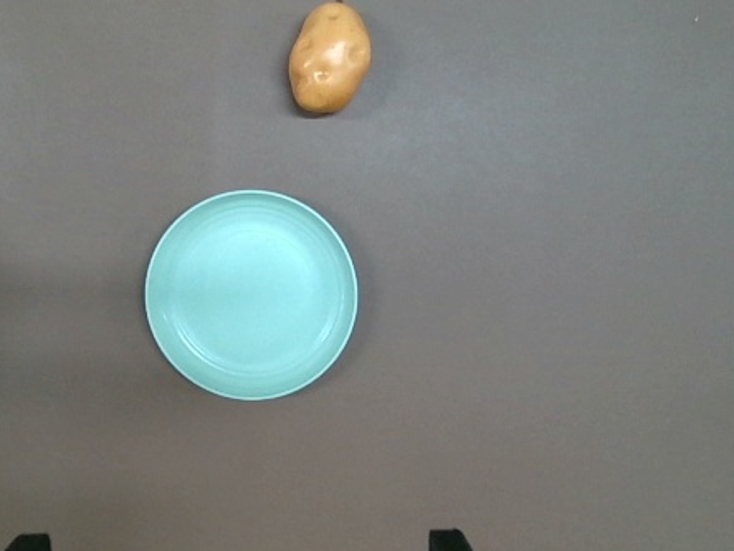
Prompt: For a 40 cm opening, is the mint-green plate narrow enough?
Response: Yes

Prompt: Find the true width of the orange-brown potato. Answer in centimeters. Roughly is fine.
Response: 6 cm

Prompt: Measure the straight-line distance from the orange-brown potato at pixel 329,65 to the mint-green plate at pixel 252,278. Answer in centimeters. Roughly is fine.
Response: 20 cm

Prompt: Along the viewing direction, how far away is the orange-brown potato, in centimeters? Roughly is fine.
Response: 53 cm

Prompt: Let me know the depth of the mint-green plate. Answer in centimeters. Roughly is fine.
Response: 60 cm

